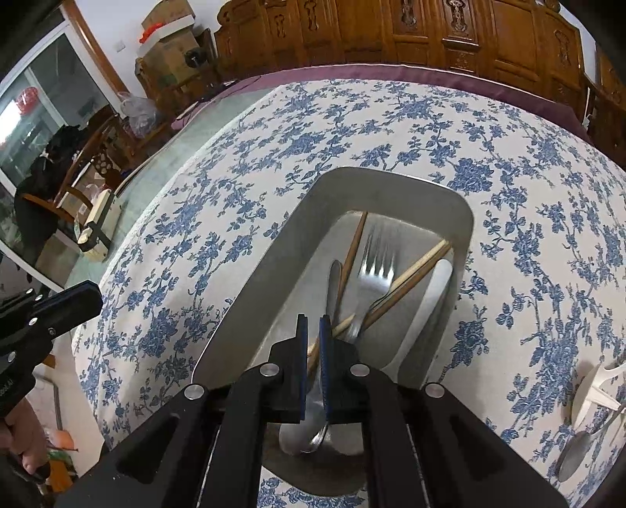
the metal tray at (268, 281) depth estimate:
6.8 inches
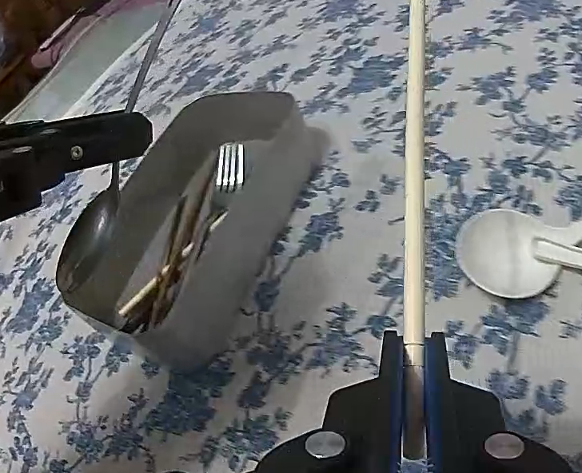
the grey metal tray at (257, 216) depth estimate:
12.9 inches
